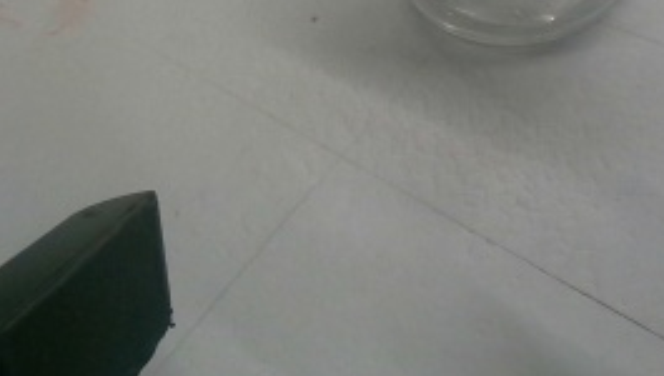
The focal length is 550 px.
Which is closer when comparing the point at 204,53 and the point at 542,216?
the point at 542,216

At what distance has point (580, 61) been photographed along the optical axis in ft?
0.568

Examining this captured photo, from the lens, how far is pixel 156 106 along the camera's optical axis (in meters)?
0.207

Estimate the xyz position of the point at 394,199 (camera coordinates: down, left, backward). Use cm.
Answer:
(0.3, -1.9, -16.4)

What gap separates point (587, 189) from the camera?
150mm

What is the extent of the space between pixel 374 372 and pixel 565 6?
0.141 meters

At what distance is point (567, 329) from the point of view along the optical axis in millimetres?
133

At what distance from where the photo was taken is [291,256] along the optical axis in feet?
0.533

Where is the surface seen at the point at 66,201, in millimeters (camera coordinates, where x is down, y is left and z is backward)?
(5, 89, -193)

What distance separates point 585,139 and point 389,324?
0.266 ft

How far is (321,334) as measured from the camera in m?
0.149

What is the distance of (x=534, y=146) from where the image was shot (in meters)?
0.162

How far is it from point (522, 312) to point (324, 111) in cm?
9.2

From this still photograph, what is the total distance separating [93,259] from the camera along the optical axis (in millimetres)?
72

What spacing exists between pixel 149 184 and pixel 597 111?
148 millimetres

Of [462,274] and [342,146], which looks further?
[342,146]

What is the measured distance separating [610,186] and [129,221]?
0.422 ft

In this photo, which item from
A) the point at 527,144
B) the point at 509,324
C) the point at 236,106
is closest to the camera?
the point at 509,324

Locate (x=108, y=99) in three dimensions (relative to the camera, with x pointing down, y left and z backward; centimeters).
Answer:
(-3.4, 8.4, -21.5)

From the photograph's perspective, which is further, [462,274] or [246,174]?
[246,174]

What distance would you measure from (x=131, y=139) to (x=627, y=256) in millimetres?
167

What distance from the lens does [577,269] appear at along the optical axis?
14.0 centimetres

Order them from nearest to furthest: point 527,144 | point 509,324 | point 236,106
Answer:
1. point 509,324
2. point 527,144
3. point 236,106
